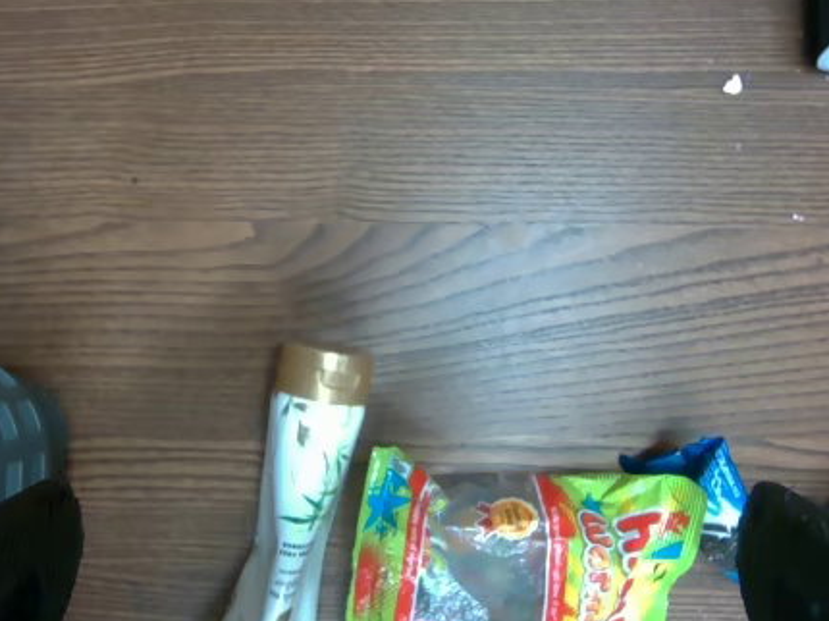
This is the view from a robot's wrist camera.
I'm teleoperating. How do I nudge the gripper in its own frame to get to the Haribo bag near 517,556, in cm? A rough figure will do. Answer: right: 6cm, down: 18cm, forward: 15cm
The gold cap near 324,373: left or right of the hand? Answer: left
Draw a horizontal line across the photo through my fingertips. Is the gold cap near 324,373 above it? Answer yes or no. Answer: yes
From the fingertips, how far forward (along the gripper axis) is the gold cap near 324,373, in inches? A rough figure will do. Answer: 7in
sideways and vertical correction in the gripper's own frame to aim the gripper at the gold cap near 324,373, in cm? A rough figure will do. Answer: left: 4cm, down: 10cm
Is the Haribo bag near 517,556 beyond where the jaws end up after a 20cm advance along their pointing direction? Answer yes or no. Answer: no
